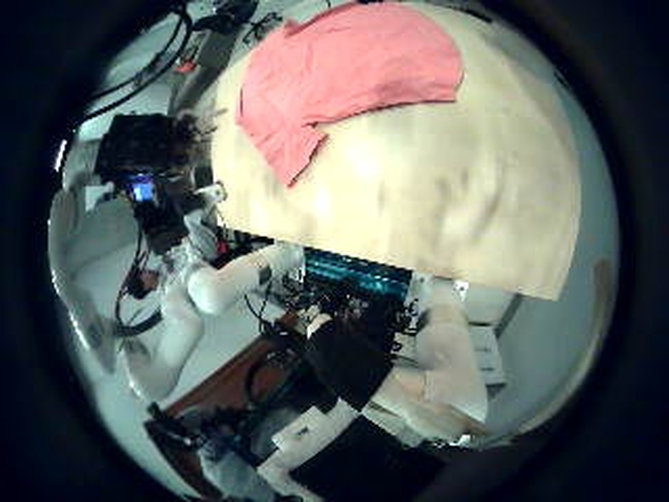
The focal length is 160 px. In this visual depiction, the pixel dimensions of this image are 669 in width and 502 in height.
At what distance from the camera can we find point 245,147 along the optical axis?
43.2 cm

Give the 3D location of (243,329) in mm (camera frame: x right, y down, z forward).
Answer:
(-947, 916, 1489)

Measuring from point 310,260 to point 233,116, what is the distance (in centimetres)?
62.2

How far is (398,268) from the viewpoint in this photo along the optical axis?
0.370m

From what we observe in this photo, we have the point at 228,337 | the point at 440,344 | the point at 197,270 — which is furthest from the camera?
the point at 228,337

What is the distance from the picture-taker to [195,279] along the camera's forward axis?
282 mm

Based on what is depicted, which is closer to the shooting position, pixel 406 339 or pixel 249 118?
pixel 249 118

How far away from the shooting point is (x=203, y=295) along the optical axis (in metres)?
0.268

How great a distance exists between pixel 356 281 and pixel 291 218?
0.833 ft

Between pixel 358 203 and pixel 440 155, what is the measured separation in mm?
183

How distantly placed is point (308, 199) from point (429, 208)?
0.884 feet

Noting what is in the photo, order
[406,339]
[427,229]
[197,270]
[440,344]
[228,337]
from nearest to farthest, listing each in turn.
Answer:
[440,344] → [427,229] → [197,270] → [406,339] → [228,337]

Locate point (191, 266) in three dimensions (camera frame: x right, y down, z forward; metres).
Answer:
(-0.340, 0.049, 0.308)

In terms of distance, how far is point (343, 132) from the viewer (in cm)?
28.3

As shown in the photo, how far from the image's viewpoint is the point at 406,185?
0.859 feet

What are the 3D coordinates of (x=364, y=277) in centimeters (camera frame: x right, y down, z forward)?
(9.9, 8.4, 42.5)

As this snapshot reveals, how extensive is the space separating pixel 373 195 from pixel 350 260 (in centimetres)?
19.9

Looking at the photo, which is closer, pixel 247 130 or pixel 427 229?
pixel 427 229

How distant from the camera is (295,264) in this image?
499mm

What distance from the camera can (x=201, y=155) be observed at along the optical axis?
1.922 meters

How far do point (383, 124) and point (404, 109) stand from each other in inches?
2.00

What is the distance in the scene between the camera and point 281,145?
356mm
